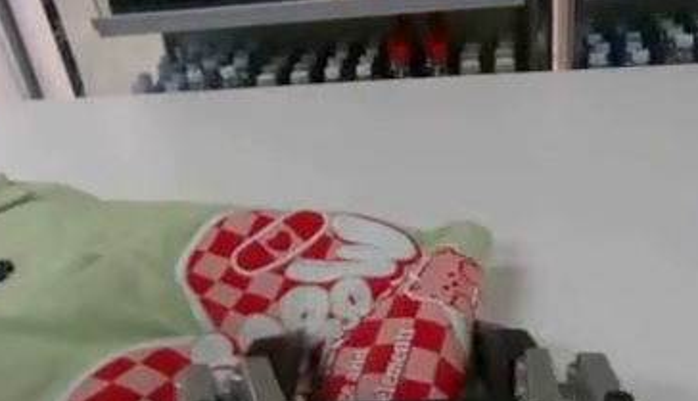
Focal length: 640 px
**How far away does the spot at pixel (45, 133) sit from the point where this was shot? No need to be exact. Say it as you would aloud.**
fifty centimetres

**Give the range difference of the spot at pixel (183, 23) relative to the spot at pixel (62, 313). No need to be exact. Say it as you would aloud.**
one hundred nine centimetres

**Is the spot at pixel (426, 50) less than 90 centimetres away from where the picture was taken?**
no

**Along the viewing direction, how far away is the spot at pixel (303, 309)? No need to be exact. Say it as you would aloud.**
twenty-three centimetres

